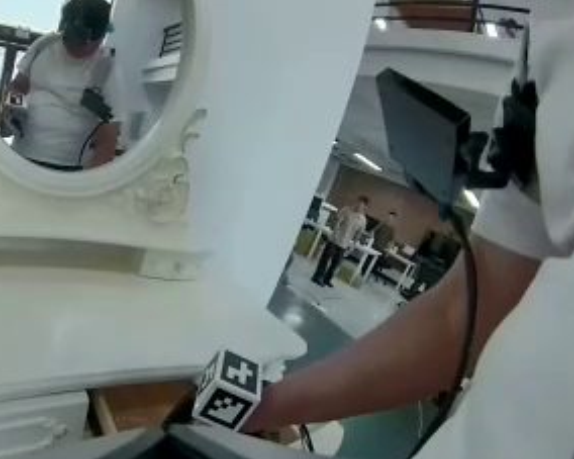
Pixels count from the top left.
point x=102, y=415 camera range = 336 mm
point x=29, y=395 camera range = 257 mm
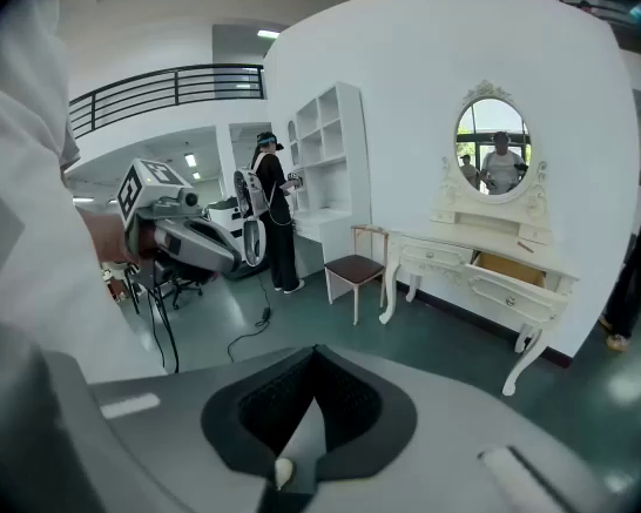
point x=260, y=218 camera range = 1668 mm
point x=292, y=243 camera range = 1806 mm
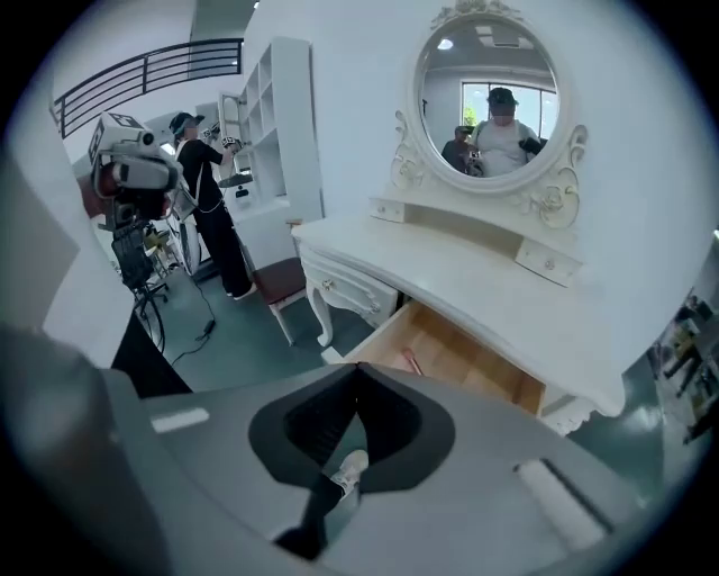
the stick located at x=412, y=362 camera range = 336 mm
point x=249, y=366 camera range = 943 mm
